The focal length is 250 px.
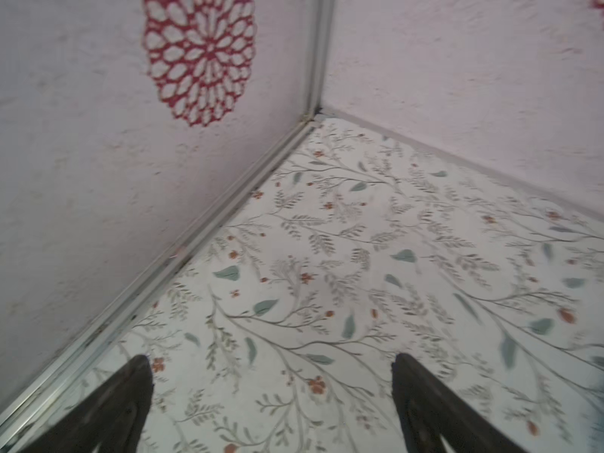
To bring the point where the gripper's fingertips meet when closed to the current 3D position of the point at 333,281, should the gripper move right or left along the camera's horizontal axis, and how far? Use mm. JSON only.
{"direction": "right", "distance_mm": 47}

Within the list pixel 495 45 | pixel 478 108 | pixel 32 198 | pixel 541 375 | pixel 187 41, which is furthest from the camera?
pixel 478 108

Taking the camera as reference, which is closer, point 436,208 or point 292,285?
point 292,285

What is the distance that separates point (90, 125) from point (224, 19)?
190 millimetres

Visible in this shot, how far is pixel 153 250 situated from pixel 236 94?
0.790 feet

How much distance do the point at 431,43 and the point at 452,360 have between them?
405mm

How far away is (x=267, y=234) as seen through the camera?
343mm

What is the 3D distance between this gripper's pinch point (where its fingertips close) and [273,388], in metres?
0.182

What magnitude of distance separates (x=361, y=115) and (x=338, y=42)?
130 mm

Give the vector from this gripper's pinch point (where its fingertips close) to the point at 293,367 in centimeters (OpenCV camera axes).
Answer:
(0.1, 8.4, 16.5)

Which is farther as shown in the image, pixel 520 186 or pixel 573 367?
pixel 520 186

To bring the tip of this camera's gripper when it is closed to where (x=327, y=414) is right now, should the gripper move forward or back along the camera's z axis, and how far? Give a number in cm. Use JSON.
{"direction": "forward", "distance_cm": 14.7}

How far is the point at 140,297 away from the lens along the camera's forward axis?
0.949ft

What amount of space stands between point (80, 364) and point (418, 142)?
0.585 meters

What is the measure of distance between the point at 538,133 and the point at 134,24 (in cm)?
53.3

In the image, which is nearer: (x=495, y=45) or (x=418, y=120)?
(x=495, y=45)

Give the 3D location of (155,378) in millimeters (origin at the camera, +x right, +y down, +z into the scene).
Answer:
(-147, 142, 239)

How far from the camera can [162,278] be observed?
30.1cm

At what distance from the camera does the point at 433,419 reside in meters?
0.077

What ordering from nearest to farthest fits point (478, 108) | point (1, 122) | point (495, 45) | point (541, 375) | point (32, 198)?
point (1, 122) → point (32, 198) → point (541, 375) → point (495, 45) → point (478, 108)

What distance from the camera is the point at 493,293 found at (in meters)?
0.324

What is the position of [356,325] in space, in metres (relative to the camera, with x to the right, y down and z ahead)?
(0.058, 0.102, 0.288)

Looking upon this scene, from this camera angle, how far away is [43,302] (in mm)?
239

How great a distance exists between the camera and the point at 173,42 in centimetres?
24.6

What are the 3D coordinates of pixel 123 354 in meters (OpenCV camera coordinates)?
(-0.186, 0.125, 0.246)

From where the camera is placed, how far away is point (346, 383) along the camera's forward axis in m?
0.256

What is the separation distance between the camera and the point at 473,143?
461 mm
